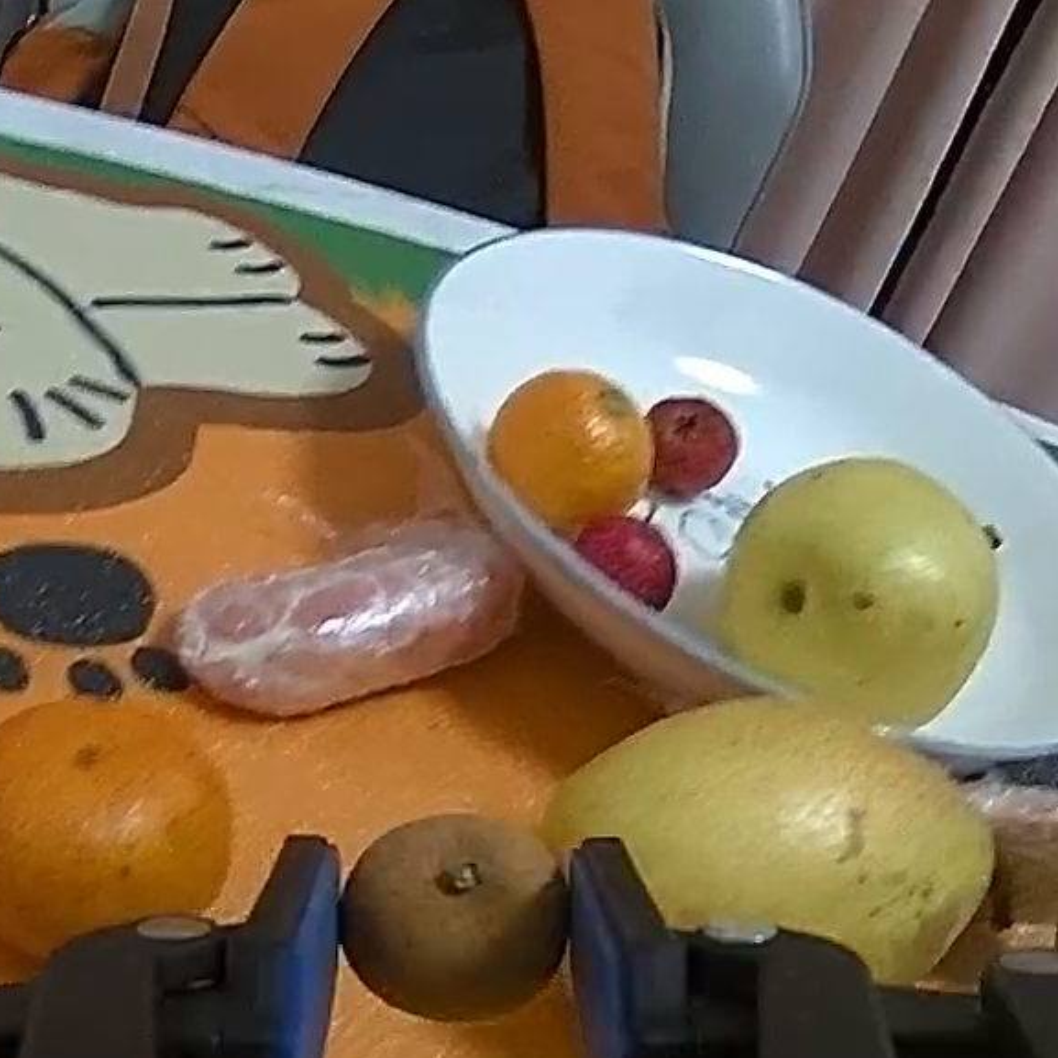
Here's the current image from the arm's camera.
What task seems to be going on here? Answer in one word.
Grasping

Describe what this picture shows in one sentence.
A gripper holds or closes around a round brown fruit on an orange surface with cartoon artwork, next to other fruits, a pink item in clear wrapping, and a white bowl with several fruits in it.

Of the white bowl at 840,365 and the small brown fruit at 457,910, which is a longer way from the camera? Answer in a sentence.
Between the white bowl at 840,365 and the small brown fruit at 457,910, the object deeper in the scene is the white bowl.

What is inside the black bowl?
The bowl is white; it holds fruit.

